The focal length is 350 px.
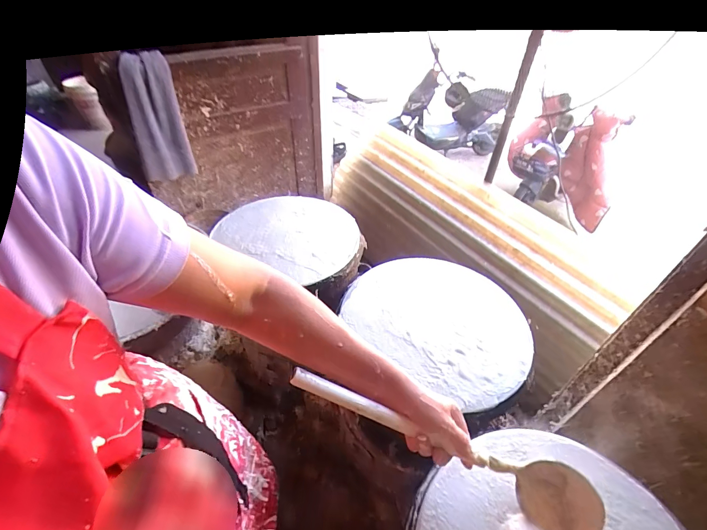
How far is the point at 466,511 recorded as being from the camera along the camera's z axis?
1.517ft

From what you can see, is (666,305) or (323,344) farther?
(666,305)

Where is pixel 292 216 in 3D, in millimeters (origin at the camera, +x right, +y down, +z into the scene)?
(-183, -146, 1051)

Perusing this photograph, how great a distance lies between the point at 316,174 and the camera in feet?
7.504

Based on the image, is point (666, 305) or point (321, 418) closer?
point (666, 305)

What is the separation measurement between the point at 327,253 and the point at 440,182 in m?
1.363

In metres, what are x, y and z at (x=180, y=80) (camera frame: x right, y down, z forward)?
(-0.757, -0.806, 1.526)

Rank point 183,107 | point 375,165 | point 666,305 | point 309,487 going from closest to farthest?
point 666,305, point 309,487, point 183,107, point 375,165

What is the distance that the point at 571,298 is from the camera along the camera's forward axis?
4.315 ft

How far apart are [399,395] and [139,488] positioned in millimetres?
284

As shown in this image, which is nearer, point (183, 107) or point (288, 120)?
point (183, 107)

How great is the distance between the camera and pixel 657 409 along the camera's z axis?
0.715 meters

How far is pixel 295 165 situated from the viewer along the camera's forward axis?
7.299 feet

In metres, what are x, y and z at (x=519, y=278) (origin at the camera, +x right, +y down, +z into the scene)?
(0.692, 0.057, 1.455)

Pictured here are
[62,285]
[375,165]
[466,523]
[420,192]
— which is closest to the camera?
[62,285]

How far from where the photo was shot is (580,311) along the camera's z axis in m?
1.272

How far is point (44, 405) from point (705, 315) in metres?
0.857

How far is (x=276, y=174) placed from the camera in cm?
208.1

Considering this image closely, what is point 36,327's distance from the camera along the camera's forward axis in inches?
7.90

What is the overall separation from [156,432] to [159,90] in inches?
54.67

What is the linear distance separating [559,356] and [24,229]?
1466 mm

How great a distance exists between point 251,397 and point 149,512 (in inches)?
40.70

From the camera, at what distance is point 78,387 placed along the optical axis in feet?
0.773
